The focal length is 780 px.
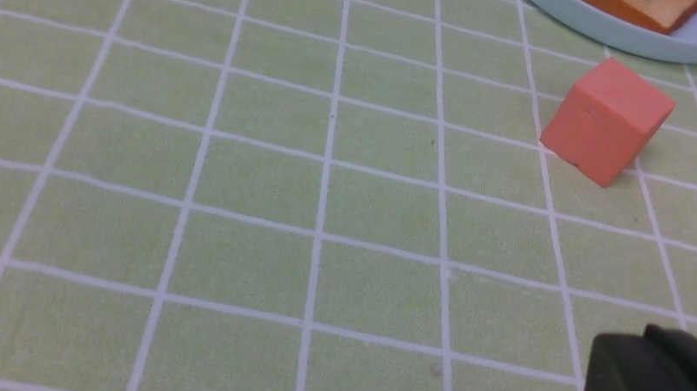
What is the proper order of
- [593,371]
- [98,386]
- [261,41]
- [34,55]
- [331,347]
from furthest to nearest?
[261,41]
[34,55]
[331,347]
[98,386]
[593,371]

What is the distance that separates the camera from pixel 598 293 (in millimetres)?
283

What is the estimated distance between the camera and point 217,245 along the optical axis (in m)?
0.251

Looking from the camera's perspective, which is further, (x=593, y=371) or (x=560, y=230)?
(x=560, y=230)

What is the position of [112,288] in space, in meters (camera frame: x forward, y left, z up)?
(0.230, 0.070, -0.028)

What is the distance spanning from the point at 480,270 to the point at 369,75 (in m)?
0.107

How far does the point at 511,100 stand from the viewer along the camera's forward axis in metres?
0.351

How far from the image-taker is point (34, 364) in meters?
0.208

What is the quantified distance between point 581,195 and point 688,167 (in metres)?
0.067

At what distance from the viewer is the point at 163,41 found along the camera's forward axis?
315mm

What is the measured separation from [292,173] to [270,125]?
1.03 inches

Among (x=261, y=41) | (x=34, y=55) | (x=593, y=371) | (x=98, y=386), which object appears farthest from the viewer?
(x=261, y=41)

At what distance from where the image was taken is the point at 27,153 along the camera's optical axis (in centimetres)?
25.7

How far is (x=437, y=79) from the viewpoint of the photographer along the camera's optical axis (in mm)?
348

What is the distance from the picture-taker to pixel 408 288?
0.261 metres

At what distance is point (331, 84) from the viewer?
325mm

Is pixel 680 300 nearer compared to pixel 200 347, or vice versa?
pixel 200 347

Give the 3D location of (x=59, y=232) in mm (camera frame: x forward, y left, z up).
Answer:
(239, 89, -11)

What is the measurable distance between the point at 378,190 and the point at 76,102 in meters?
0.114

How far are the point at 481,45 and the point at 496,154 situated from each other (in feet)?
0.254

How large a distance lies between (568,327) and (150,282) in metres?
0.140

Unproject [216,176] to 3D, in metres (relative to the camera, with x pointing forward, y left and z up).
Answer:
(0.273, 0.046, 0.007)

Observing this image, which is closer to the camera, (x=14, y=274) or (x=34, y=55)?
(x=14, y=274)
